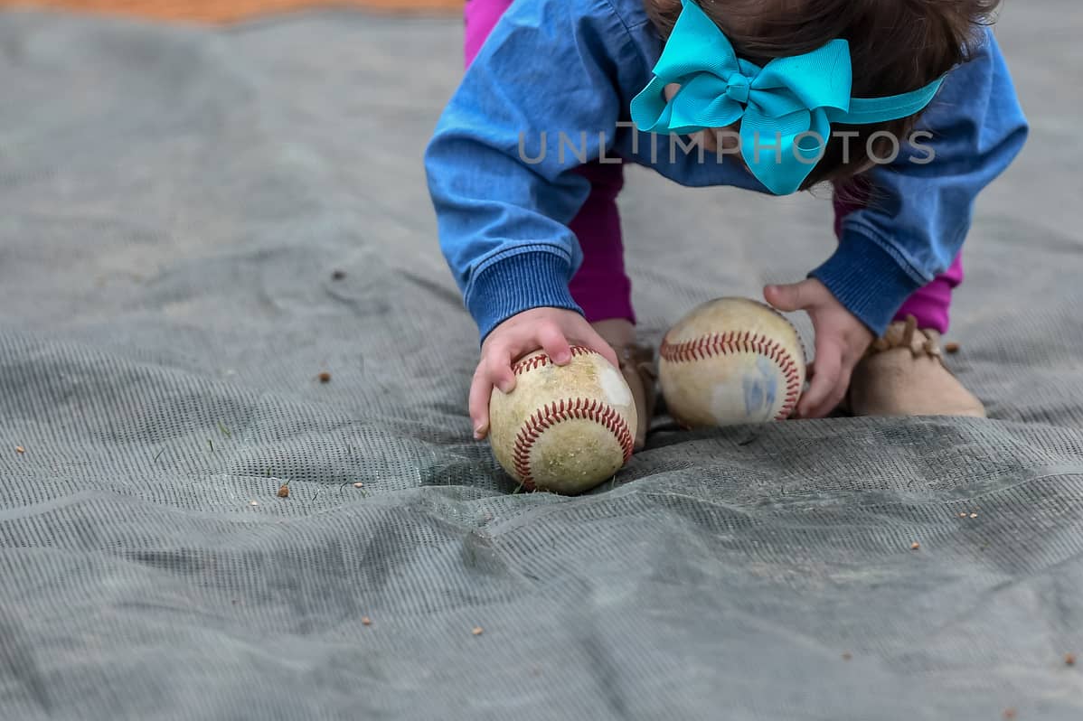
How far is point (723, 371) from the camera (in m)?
3.676
